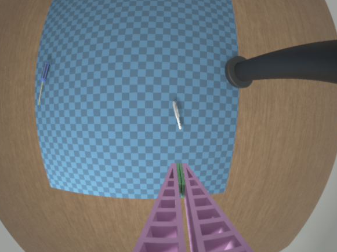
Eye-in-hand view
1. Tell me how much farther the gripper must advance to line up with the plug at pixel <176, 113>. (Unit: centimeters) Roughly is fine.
21 centimeters
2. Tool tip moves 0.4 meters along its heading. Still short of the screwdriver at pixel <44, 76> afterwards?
No
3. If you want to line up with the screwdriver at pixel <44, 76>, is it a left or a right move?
Left
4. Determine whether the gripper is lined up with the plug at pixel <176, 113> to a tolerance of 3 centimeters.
Yes
